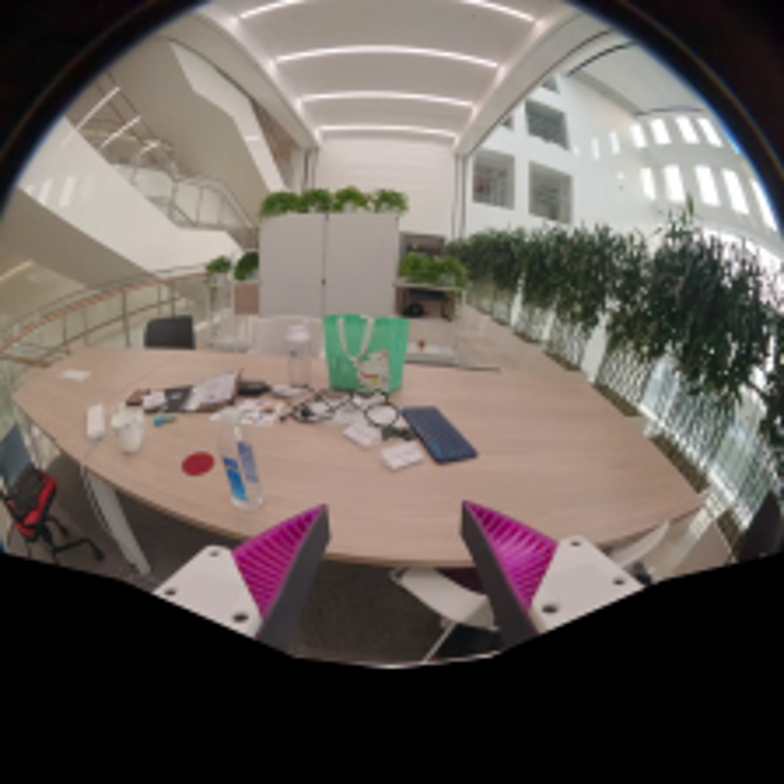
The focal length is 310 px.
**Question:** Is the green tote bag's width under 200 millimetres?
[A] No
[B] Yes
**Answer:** [A] No

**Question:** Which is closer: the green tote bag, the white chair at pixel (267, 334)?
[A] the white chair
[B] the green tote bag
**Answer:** [B] the green tote bag

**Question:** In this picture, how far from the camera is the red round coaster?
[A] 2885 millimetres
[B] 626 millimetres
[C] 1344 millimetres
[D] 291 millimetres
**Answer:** [B] 626 millimetres

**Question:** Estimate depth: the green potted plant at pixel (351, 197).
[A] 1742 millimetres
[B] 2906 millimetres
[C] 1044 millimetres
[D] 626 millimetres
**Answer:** [B] 2906 millimetres

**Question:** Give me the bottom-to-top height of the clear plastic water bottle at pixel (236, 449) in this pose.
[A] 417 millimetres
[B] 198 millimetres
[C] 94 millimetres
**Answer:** [B] 198 millimetres

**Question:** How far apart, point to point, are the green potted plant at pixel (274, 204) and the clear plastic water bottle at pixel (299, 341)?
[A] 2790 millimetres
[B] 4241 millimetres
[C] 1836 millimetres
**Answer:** [A] 2790 millimetres

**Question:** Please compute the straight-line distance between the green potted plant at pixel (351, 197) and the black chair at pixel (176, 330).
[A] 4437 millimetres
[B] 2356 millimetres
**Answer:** [B] 2356 millimetres

